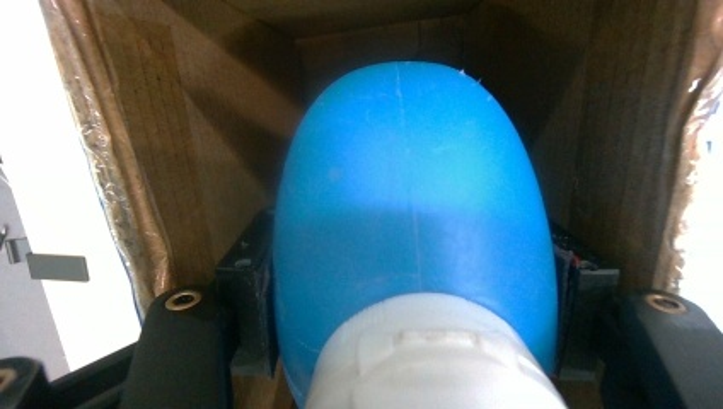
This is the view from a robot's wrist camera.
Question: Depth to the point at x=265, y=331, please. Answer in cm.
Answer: roughly 7.6 cm

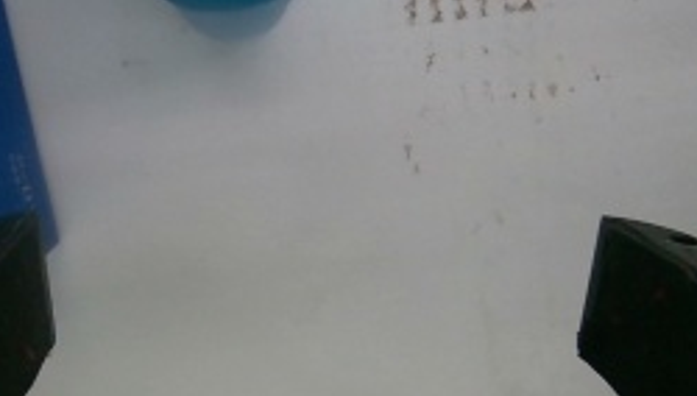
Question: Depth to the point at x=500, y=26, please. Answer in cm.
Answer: roughly 30.8 cm

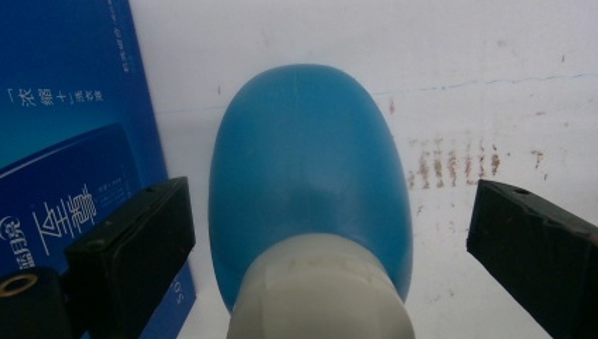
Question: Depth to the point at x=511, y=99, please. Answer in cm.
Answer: roughly 22.6 cm

